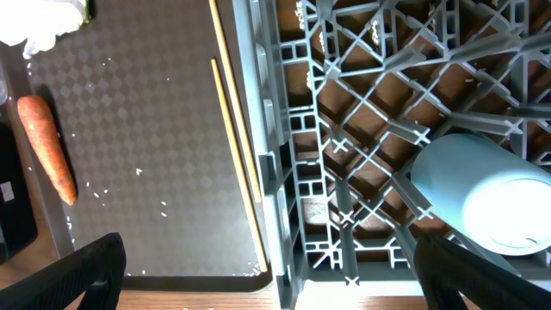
Q1. The carrot — how long is it? Reply in plain English.
A1. I'd put the carrot at 134 millimetres.

Q2. Estimate how far from the lens the light-blue cup is. Reply in plain English.
A2. I'd estimate 167 millimetres.

Q3. The chopsticks seen at (230,131) to the light-blue cup seen at (491,202), how far? Reply in plain English.
A3. roughly 225 millimetres

